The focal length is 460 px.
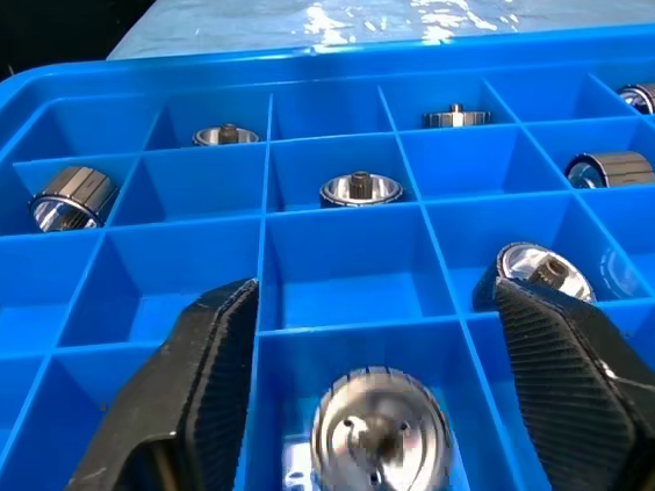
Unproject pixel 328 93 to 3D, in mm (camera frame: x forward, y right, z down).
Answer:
(224, 0, -75)

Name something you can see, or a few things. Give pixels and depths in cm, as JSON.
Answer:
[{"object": "metal roller", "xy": [381, 442], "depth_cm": 11.1}, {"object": "blue tray", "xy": [339, 279], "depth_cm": 17.8}]

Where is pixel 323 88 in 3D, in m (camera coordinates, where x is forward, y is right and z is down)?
(0.223, -0.002, -0.077)

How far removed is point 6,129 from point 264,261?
0.462 feet

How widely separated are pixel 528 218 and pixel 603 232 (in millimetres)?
24

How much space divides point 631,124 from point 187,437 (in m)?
0.22

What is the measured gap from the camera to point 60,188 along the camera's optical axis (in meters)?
0.18

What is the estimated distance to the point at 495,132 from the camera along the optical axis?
7.58 inches

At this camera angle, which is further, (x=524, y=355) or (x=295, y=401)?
(x=295, y=401)

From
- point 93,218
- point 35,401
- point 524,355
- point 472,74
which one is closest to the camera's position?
point 524,355

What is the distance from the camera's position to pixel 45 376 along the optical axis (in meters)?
0.12

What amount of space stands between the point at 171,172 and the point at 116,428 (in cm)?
14.6

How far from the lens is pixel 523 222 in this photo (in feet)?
0.54

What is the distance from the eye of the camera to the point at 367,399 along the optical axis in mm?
117

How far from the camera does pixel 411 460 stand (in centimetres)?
10.8

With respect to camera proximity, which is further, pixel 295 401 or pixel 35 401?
pixel 295 401

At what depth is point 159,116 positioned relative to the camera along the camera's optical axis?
21.3 centimetres

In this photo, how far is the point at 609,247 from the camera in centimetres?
14.8
